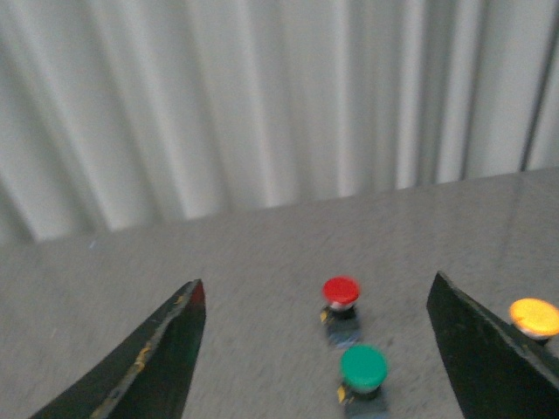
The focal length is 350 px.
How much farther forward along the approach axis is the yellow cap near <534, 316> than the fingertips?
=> 13 cm
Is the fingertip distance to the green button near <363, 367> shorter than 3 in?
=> no
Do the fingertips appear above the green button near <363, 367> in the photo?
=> yes
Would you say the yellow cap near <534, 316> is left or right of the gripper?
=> right
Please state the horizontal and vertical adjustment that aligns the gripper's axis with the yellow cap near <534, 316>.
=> 21 cm right; 15 cm down
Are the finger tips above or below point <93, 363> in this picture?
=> above
